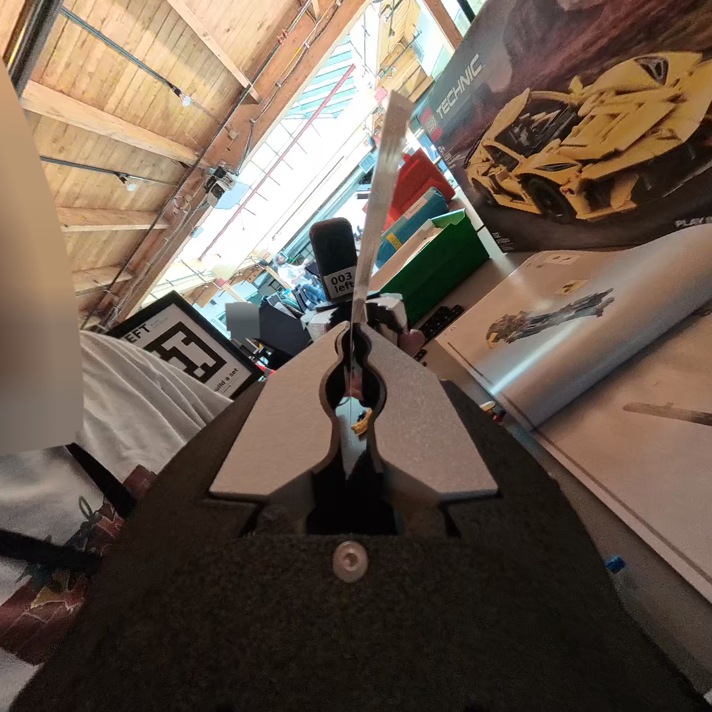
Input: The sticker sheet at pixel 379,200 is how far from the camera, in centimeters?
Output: 9.3 cm.
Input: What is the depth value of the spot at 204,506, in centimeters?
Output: 6.2 cm.
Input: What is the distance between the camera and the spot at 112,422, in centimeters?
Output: 34.0 cm.
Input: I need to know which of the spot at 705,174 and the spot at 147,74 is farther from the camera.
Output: The spot at 147,74.
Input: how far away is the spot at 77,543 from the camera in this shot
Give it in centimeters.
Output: 27.2 cm.
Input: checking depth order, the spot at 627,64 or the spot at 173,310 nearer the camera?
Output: The spot at 627,64.
